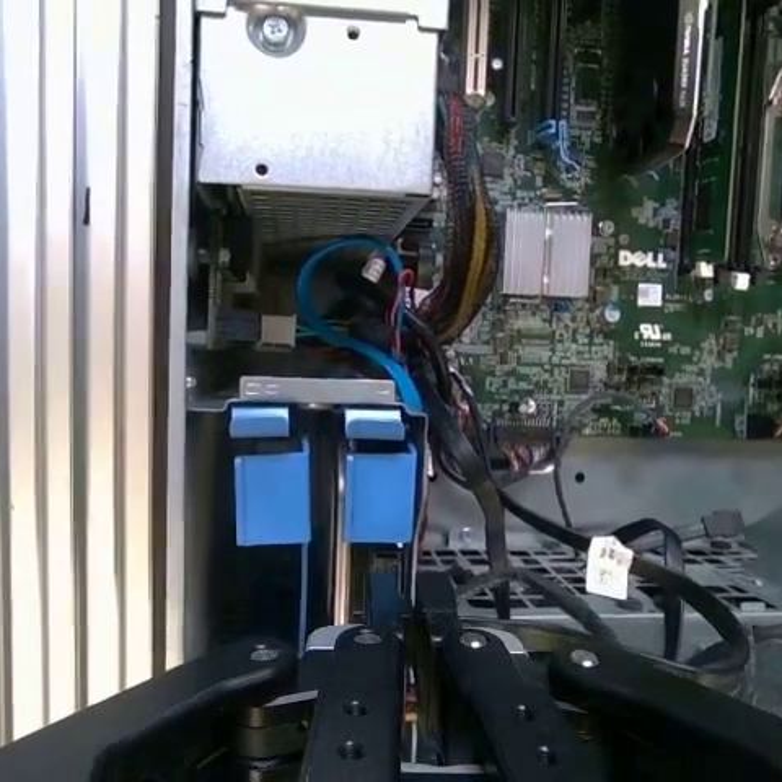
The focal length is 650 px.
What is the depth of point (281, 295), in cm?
26.1
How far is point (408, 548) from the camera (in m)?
0.19
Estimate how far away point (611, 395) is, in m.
0.33
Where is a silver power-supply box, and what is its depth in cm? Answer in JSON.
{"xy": [315, 88], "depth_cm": 16.7}
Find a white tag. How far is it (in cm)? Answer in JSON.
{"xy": [608, 562], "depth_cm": 26.6}
